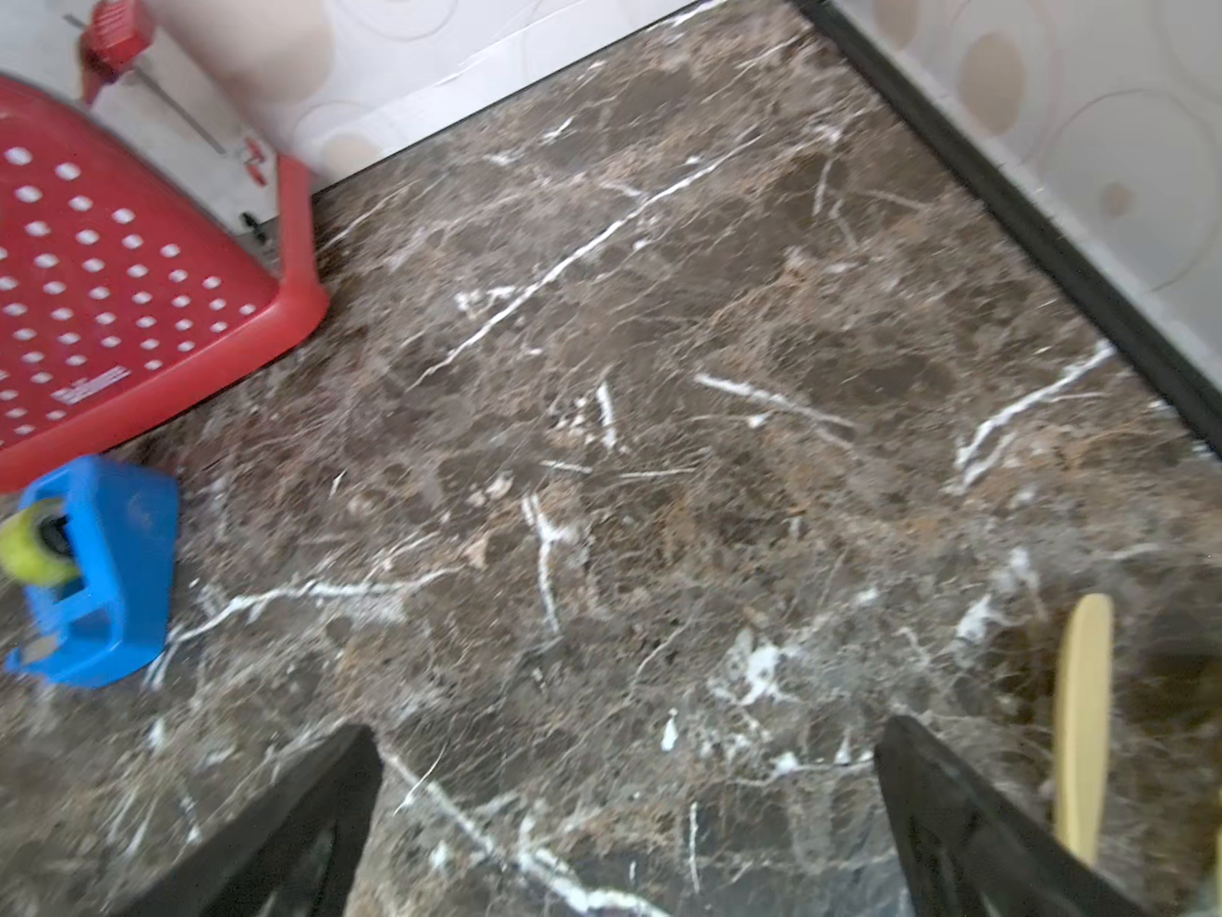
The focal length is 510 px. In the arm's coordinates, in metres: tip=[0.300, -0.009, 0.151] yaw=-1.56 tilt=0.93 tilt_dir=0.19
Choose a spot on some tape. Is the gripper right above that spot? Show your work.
Tape: pixel (95, 573)
Where the gripper would land: (709, 732)
Offset right in the picture: about -0.332 m
Offset up in the picture: about 0.070 m
Picture right, in the arm's axes = (cos(yaw), sin(yaw)) = (cos(-1.56), sin(-1.56)) = (0.011, -1.000)
Picture up, in the arm's axes = (-sin(yaw), cos(yaw)) = (1.000, 0.011)
Move = offset right * picture right + offset up * picture up = -0.332 * (0.011, -1.000) + 0.070 * (1.000, 0.011) = (0.066, 0.333) m
Target = tip + move = (0.300, -0.009) + (0.066, 0.333) = (0.366, 0.324) m
Distance to move = sqrt(0.066^2 + 0.333^2) = 0.339 m
Lined up (within 0.02 m)? 0.339 >= 0.02, so no
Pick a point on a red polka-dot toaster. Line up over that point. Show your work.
Red polka-dot toaster: pixel (56, 301)
Where the gripper would land: (709, 732)
Offset right in the picture: about -0.329 m
Offset up in the picture: about 0.192 m
Picture right, in the arm's axes = (cos(yaw), sin(yaw)) = (cos(-1.56), sin(-1.56)) = (0.011, -1.000)
Picture up, in the arm's axes = (-sin(yaw), cos(yaw)) = (1.000, 0.011)
Move = offset right * picture right + offset up * picture up = -0.329 * (0.011, -1.000) + 0.192 * (1.000, 0.011) = (0.188, 0.331) m
Target = tip + move = (0.300, -0.009) + (0.188, 0.331) = (0.488, 0.322) m
Distance to move = sqrt(0.188^2 + 0.331^2) = 0.381 m
Lined up before moving (within 0.02 m)? 0.381 >= 0.02, so no
